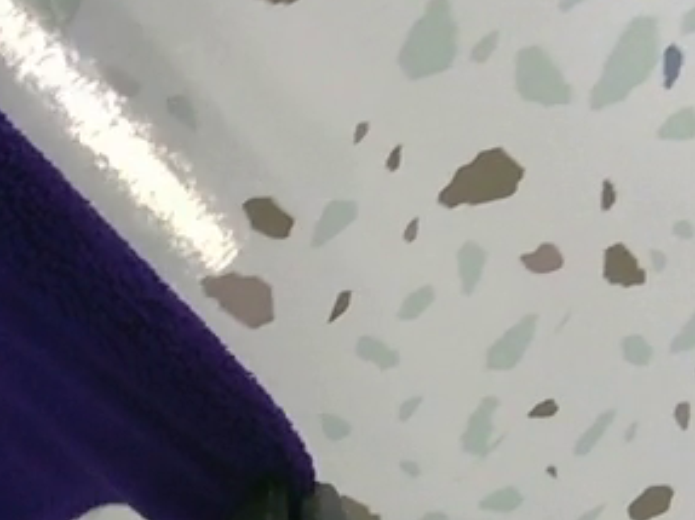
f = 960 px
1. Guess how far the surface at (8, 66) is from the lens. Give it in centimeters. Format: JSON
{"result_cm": 19.7}
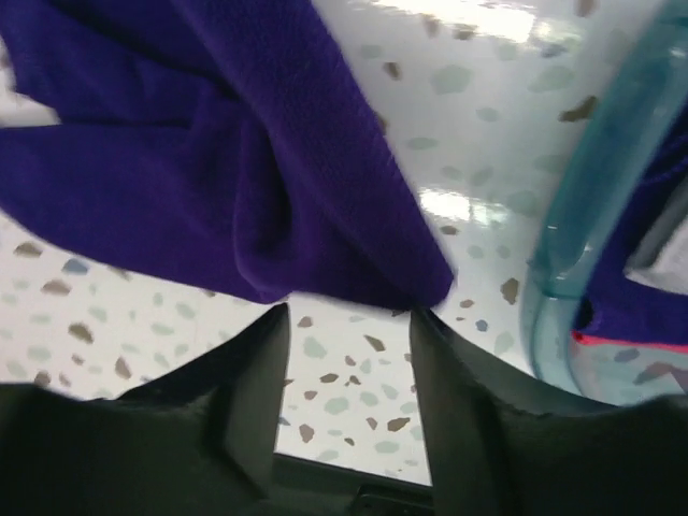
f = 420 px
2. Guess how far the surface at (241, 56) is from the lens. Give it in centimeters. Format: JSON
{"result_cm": 13.0}
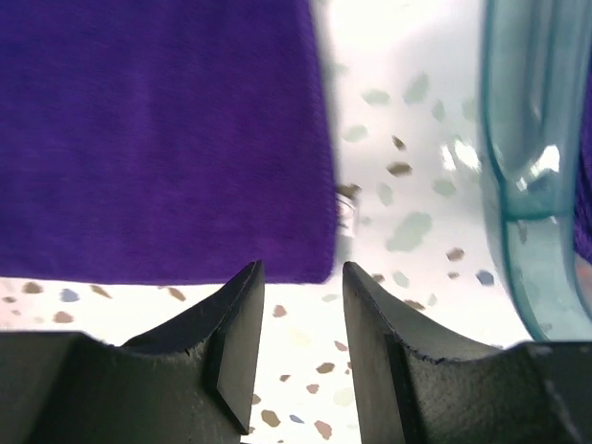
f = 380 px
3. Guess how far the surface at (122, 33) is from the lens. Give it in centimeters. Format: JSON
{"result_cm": 17.8}
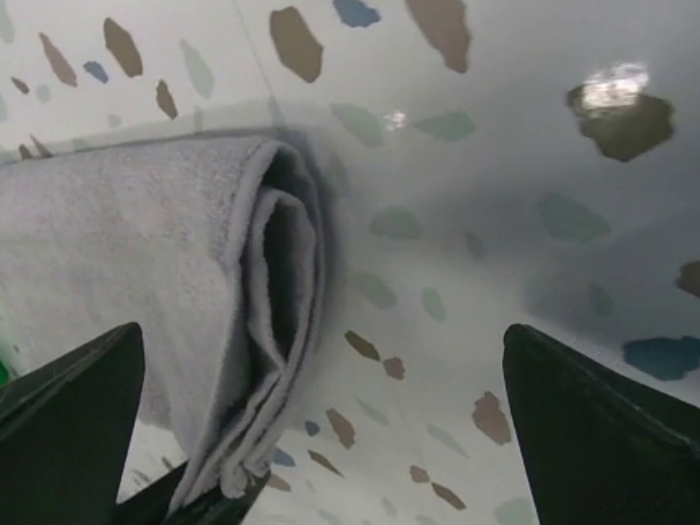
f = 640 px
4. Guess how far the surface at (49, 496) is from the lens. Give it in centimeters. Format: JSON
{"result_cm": 9.7}
